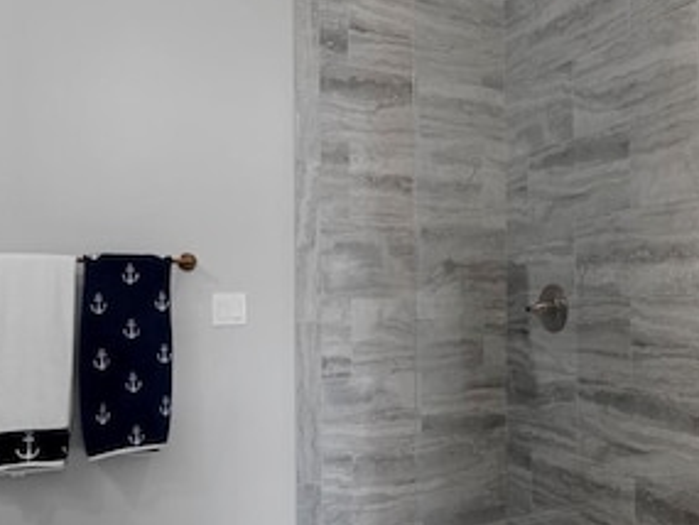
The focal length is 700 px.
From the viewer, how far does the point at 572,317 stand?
7.16 feet

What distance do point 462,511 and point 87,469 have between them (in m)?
1.21

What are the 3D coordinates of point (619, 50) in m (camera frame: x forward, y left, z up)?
(2.09, -0.85, 0.67)

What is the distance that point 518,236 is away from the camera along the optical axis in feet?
7.59

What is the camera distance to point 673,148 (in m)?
1.89

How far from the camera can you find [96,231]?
2.41m

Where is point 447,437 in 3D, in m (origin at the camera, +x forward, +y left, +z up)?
(2.41, -0.36, -0.62)

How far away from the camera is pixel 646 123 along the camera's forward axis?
78.1 inches

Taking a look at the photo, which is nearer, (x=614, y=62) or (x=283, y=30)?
(x=614, y=62)

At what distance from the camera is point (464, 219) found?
2422 millimetres

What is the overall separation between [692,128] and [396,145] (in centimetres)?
118

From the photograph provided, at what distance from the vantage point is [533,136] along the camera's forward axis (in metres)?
2.32

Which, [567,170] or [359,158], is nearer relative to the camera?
[567,170]

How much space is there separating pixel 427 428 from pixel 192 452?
0.80 m

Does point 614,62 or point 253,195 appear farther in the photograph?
point 253,195

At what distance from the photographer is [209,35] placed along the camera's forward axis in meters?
2.57

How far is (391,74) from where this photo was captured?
2.75m

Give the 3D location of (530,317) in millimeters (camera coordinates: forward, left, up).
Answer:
(2282, -623, -186)

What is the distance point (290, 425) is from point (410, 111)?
1.27 metres

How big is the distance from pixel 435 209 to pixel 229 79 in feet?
2.72

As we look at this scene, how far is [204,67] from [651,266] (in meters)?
1.63
